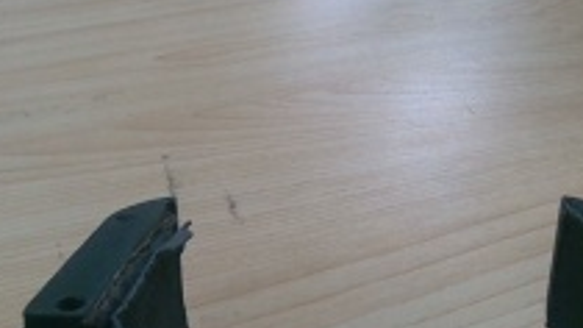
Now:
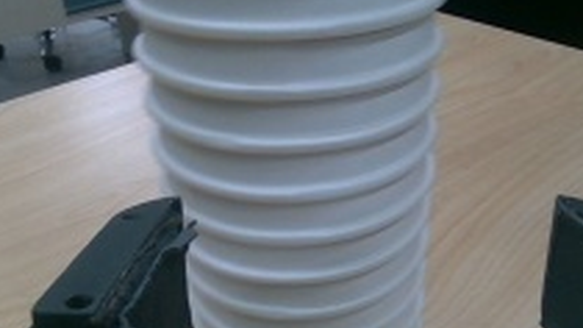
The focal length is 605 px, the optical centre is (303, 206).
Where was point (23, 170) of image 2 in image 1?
out of view
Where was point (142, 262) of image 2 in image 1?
on the gripper
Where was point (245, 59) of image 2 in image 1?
out of view
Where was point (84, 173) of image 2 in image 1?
out of view
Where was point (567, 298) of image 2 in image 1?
on the gripper
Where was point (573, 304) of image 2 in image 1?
on the gripper
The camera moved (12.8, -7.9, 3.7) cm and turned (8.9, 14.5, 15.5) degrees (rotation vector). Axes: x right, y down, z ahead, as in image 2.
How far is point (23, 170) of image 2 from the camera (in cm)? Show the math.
Match in image 1: out of view, so can't triangulate
Depth by eye ~ 39.2 cm
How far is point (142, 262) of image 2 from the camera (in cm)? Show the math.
Match in image 1: it moves with the camera, so can't triangulate
Depth by eye ~ 8.3 cm
